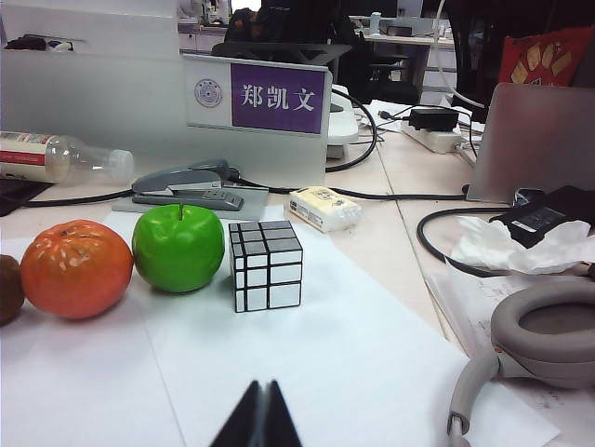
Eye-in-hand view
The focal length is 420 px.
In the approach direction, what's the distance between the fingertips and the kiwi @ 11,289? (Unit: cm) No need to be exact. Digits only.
18
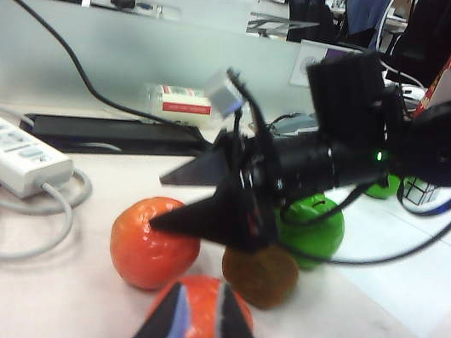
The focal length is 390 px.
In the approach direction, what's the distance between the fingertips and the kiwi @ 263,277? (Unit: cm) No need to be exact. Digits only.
17
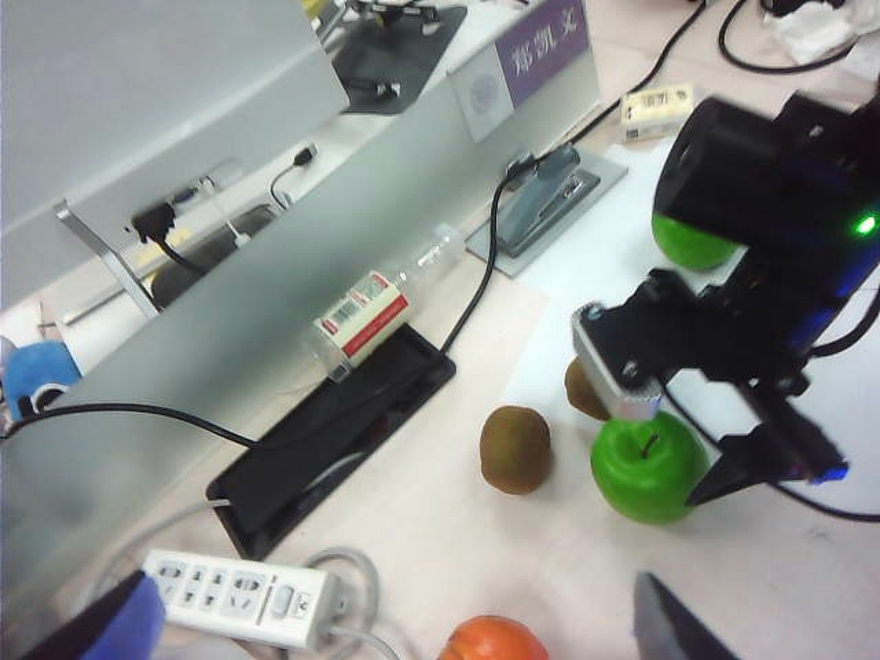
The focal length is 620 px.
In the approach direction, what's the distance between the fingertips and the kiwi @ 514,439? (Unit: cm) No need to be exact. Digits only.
33
